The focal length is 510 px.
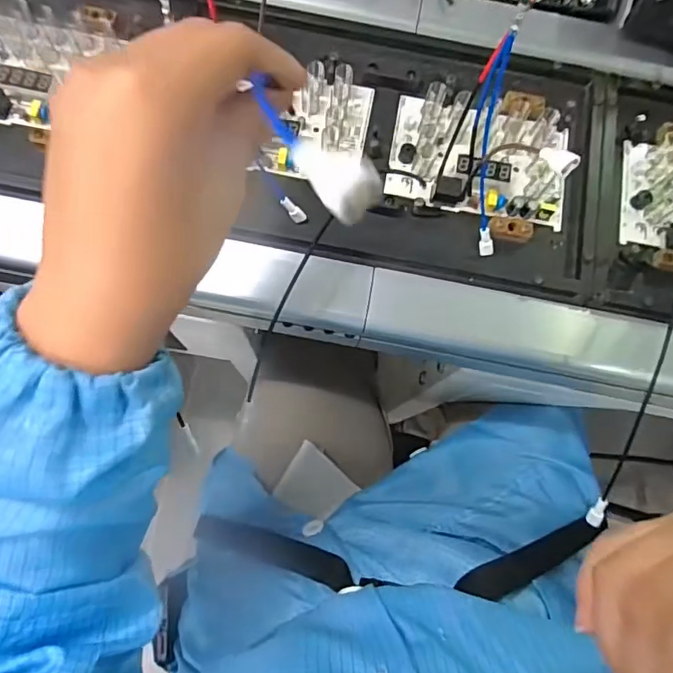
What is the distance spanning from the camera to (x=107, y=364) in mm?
181

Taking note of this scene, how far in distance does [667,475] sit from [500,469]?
2.735ft

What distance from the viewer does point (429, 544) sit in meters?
0.44

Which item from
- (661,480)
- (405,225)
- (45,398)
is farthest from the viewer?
(661,480)

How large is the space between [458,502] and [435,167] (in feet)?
1.01

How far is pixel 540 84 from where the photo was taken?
1.370 feet

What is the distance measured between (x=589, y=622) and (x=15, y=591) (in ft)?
0.79

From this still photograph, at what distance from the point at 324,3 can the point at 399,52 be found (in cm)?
7.4

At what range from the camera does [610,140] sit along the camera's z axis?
1.300 feet

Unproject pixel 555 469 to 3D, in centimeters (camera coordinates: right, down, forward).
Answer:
(23.5, 14.3, 55.3)

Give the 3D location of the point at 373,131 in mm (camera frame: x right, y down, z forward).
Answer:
(28, -154, 386)

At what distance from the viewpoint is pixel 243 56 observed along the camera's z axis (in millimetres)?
174

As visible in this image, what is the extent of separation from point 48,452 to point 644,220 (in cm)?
42.2

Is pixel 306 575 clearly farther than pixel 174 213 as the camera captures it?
Yes

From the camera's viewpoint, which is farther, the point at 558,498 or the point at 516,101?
the point at 558,498

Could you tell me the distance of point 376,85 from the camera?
0.41 meters

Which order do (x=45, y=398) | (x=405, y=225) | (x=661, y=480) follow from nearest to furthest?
1. (x=45, y=398)
2. (x=405, y=225)
3. (x=661, y=480)

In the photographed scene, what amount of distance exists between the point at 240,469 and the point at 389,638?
0.30m

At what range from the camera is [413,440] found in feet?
2.25

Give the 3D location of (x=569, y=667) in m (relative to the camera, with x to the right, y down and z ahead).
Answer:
(0.110, 0.157, 0.243)

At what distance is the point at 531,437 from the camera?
56.3 cm

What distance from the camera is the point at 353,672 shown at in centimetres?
23.0
